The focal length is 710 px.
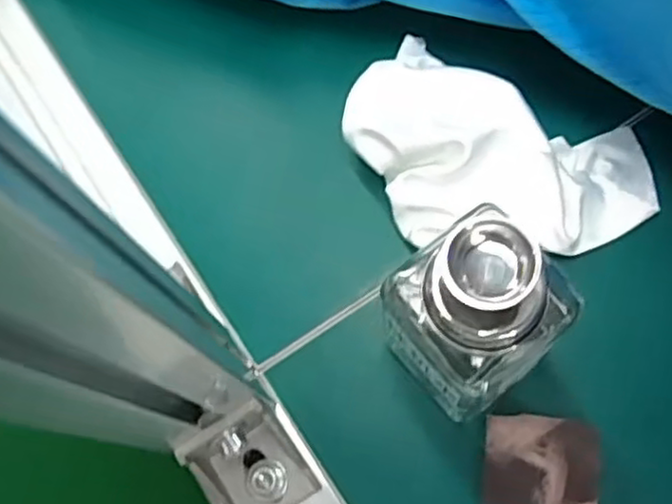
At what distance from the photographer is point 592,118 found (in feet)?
1.103

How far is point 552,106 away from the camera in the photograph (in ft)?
1.111

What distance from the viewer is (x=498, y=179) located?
302 millimetres

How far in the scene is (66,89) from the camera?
14.58 inches

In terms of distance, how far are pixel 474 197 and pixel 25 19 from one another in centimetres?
24.8

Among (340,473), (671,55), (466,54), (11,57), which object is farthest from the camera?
(11,57)

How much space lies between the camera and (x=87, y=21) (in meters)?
0.381

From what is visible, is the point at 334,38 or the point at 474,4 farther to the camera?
the point at 334,38

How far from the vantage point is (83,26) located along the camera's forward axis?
382 millimetres

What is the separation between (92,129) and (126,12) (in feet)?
0.213

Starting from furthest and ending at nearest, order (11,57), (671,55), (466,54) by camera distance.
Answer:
(11,57) → (466,54) → (671,55)

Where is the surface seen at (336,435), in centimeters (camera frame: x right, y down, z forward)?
(0.1, 7.9, 30.3)

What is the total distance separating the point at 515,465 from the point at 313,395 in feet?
0.298

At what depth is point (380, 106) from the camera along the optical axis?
31.0 centimetres

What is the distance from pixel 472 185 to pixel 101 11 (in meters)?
0.213

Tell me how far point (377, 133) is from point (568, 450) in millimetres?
155

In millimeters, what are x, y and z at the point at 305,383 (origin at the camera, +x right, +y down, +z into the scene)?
(-12, 57, 309)

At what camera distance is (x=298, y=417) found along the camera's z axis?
30.4 centimetres

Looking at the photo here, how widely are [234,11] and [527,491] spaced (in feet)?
0.884

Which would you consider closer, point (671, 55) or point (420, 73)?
point (671, 55)

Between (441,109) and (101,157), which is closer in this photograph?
(441,109)

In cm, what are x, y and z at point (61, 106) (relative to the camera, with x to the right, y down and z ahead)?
(-13.2, -7.0, 36.7)

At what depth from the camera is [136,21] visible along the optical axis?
1.245ft
